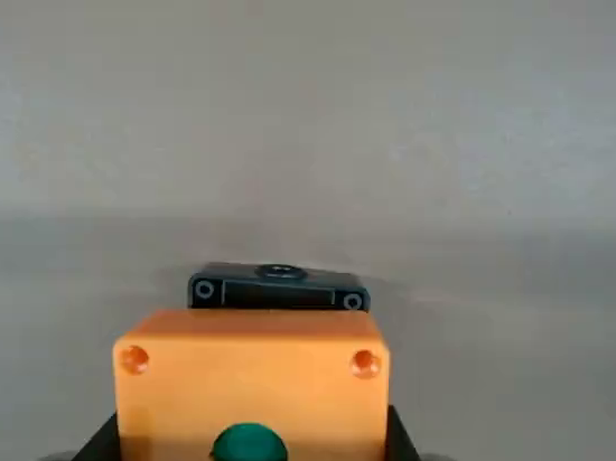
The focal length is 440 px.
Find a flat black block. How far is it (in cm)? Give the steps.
Location: (280, 288)
Endpoints: (188, 285), (364, 288)
Size in the image = sqrt((364 - 188)^2 + (288 - 285)^2) = 176 px
Real size ≈ 6.7 cm
Distance = focal length * real size / size in the image = 440 * 6.7 / 176 = 16.8 cm
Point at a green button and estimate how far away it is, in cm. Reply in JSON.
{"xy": [250, 454], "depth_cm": 12.6}
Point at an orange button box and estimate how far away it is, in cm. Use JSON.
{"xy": [248, 379], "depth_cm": 12.2}
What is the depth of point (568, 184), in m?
0.185
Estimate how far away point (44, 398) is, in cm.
20.9
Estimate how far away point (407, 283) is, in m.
0.194
